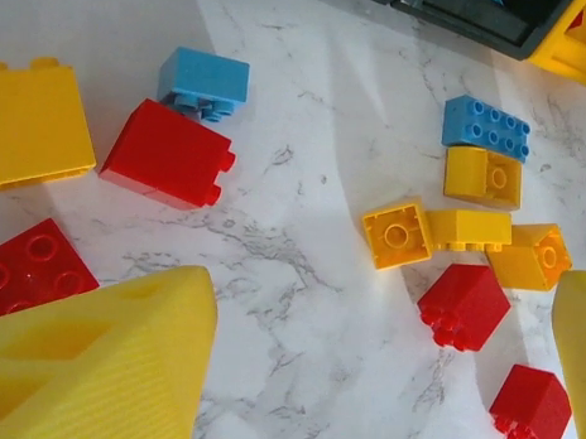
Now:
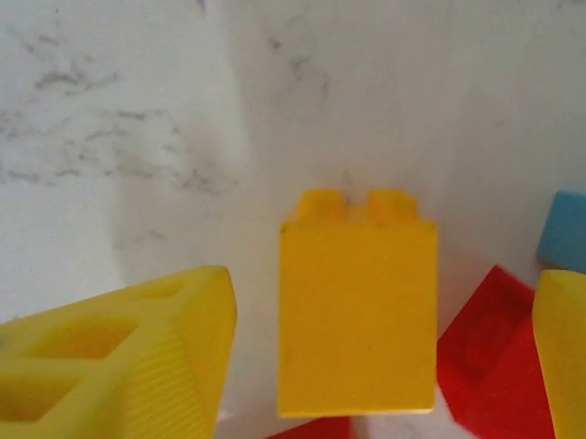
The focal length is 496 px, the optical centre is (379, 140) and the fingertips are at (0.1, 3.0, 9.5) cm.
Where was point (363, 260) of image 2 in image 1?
[27, 89]
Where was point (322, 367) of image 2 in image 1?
[15, 153]
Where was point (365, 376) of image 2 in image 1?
[46, 153]
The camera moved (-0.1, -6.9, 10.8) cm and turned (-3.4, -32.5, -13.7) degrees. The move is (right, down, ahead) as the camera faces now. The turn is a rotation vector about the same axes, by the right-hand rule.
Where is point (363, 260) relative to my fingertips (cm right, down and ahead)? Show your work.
Same point in image 1: (27, 89)
Lens distortion: small
With the camera's turn undone = (27, 89) rotated by (3.4, 32.5, 13.7) degrees = (371, 33)
Disparity in y = 33 − 260 = -227 px
Pixels from centre = 33 − 140 = -107 px
Depth = (focal length × move down − pixels from centre × move ahead) / disparity = (496 × (-6.9) − (-107) × 10.8) / (-227) = (-3422.4 − (-1155.6)) / (-227) = -2266.8 / (-227) = 10.0 cm
Right of the camera = (x − centre x) × depth / focal length = (363 − 379) × 10.0 / 496 = -0.3 cm
Down from the camera = (y − centre y) × depth / focal length = (260 − 140) × 10.0 / 496 = 2.4 cm
Offset = (right, down, depth) − fingertips = (-0.3, 2.4, 10.0) − (0.1, 3.0, 9.5) = (-0.4, -0.6, 0.5) cm
Between the fingers? maybe
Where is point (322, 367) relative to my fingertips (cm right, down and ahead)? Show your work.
Same point in image 1: (15, 153)
Lens distortion: small
With the camera's turn undone = (15, 153) rotated by (3.4, 32.5, 13.7) degrees = (352, 83)
Disparity in y = 83 − 367 = -284 px
Pixels from centre = 83 − 140 = -57 px
Depth = (focal length × move down − pixels from centre × move ahead) / disparity = (496 × (-6.9) − (-57) × 10.8) / (-284) = (-3422.4 − (-615.6)) / (-284) = -2806.8 / (-284) = 9.9 cm
Right of the camera = (x − centre x) × depth / focal length = (322 − 379) × 9.9 / 496 = -1.1 cm
Down from the camera = (y − centre y) × depth / focal length = (367 − 140) × 9.9 / 496 = 4.5 cm
Offset = (right, down, depth) − fingertips = (-1.1, 4.5, 9.9) − (0.1, 3.0, 9.5) = (-1.2, 1.5, 0.4) cm
Between the fingers? maybe
